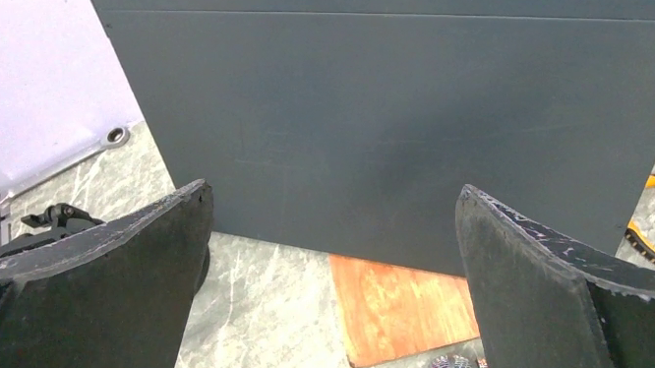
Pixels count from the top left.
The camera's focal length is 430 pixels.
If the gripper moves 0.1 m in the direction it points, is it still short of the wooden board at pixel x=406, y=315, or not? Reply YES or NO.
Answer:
NO
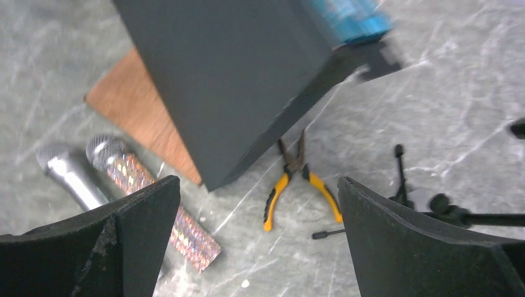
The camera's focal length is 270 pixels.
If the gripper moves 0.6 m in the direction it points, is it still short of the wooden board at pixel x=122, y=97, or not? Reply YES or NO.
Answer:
NO
